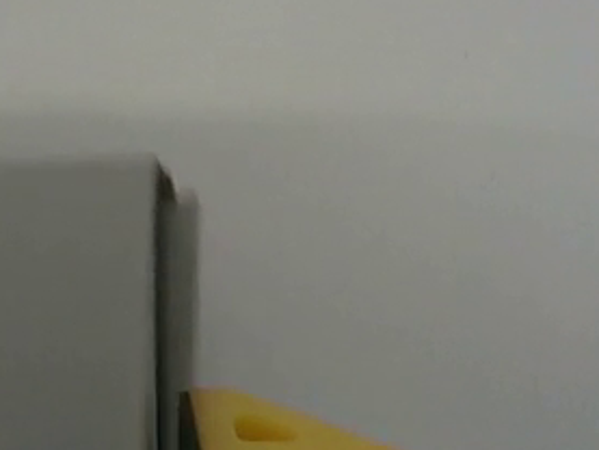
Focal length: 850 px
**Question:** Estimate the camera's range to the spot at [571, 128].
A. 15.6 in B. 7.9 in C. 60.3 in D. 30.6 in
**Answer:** B

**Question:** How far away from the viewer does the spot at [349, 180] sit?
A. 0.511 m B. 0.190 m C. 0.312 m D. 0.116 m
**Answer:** B

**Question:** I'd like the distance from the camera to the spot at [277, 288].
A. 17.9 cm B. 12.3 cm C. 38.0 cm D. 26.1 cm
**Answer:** A

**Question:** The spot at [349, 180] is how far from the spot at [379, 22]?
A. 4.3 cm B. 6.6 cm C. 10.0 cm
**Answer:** A

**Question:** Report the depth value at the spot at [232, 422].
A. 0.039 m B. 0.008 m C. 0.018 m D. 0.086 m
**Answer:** D

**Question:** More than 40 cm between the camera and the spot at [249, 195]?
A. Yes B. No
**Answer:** B

